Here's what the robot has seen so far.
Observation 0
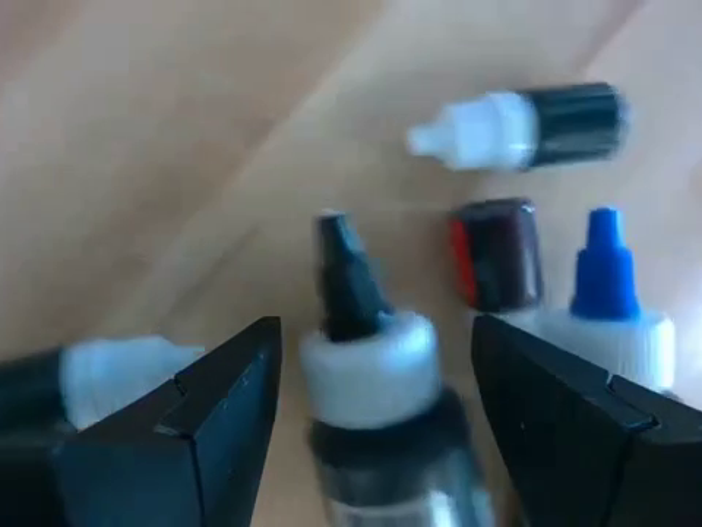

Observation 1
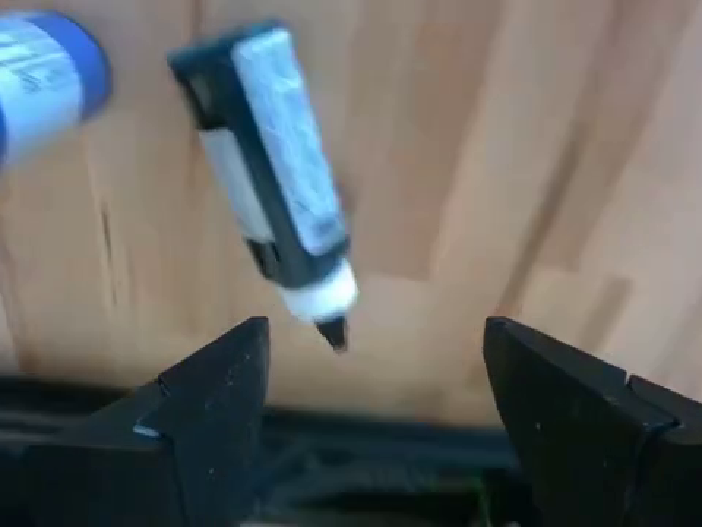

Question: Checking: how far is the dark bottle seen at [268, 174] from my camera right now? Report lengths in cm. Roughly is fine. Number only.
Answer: 14

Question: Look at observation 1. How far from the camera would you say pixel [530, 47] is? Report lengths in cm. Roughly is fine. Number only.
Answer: 15

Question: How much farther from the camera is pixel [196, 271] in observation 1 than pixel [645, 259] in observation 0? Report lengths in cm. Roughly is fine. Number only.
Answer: 6

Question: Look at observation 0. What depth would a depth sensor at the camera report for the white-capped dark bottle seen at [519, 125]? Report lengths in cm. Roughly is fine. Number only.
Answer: 10

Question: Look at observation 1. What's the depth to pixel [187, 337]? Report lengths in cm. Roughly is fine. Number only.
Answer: 21

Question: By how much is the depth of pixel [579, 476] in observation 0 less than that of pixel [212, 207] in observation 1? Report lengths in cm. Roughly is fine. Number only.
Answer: 11

